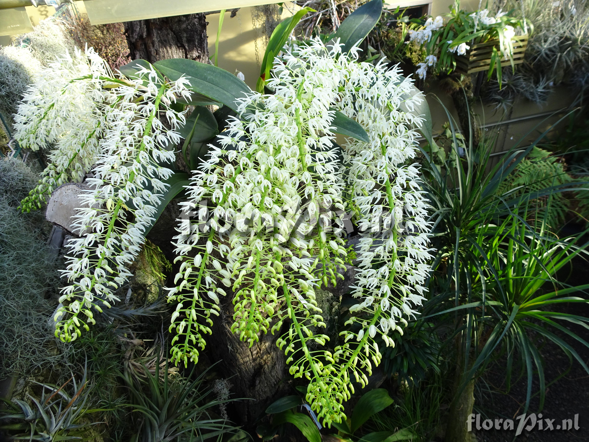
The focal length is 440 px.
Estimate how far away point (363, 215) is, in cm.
69.1
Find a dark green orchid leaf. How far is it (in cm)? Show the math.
Location: (205, 79)
Opposite edges: (156, 62), (244, 96)
Apparent span = sqrt((244 - 156)^2 + (96 - 62)^2) = 94 px
Real span ≈ 15.0 cm
Distance = focal length * real span / apparent span = 440 * 15.0 / 94 = 70.2 cm
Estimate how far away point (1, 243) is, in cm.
96.2
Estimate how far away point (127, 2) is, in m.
0.628
